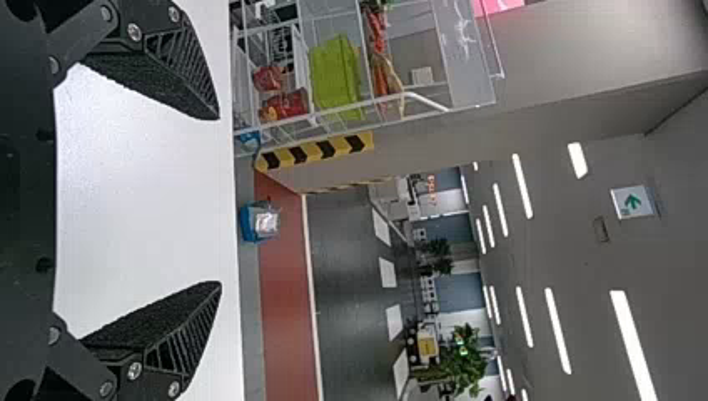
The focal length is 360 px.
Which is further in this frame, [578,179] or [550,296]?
[550,296]

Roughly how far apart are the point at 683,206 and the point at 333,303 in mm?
2879

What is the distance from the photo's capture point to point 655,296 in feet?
9.436

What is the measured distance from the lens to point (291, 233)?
2.929m

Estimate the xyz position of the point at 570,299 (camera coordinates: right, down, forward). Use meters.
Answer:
(2.852, 1.367, 4.870)

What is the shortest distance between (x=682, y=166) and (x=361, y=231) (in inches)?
154.18

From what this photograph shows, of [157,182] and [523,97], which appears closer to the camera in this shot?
[157,182]

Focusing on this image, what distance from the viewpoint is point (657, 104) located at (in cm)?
216.9

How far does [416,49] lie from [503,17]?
55.4 centimetres

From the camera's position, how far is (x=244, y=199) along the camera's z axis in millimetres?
2180

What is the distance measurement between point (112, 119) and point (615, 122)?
111.53 inches

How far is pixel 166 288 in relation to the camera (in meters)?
0.366

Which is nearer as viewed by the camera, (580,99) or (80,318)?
(80,318)

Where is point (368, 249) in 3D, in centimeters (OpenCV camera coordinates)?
(13.8, 81.2, 580.3)

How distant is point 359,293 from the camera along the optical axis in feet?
15.658

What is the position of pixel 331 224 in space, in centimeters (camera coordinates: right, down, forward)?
(-31.6, 29.0, 408.9)

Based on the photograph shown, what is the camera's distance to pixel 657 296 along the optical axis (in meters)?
2.841

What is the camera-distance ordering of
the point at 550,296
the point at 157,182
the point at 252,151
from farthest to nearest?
the point at 550,296 → the point at 252,151 → the point at 157,182

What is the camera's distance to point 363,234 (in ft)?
18.484

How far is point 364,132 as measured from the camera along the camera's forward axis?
7.378 ft

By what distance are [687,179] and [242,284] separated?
2819 mm

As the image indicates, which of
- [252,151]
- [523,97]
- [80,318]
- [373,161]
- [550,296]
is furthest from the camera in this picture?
[550,296]

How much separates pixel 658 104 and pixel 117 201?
2.800m
